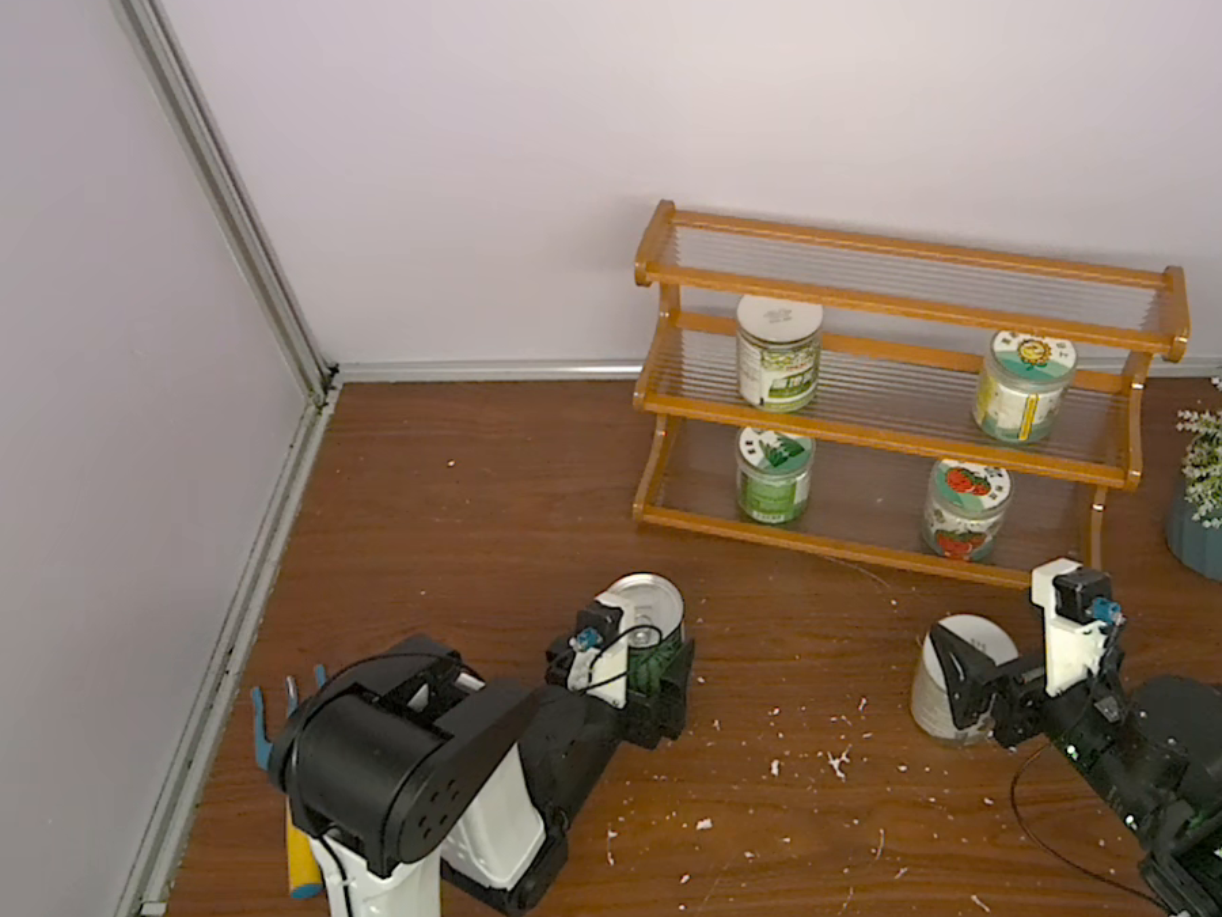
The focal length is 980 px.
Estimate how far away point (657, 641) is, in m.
0.868
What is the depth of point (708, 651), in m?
0.994
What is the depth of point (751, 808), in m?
0.884
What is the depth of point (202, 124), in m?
0.981
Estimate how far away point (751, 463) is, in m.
1.010
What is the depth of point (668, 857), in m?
0.859
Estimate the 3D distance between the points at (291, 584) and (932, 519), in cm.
69.1
